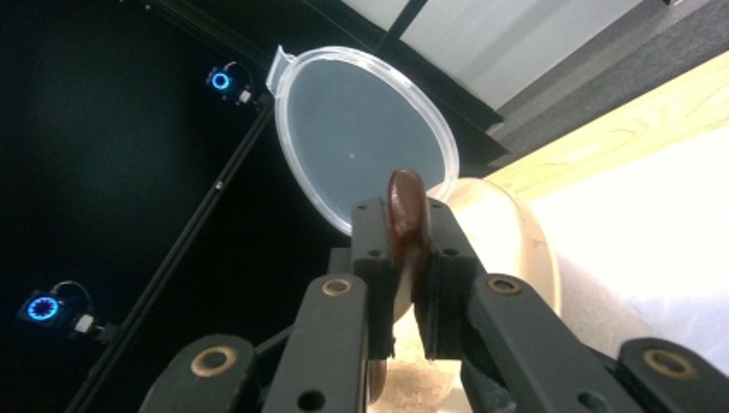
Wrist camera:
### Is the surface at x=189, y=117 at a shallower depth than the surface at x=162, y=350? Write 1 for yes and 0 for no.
0

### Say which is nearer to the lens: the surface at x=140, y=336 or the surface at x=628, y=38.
The surface at x=140, y=336

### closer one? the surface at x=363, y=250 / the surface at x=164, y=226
The surface at x=363, y=250

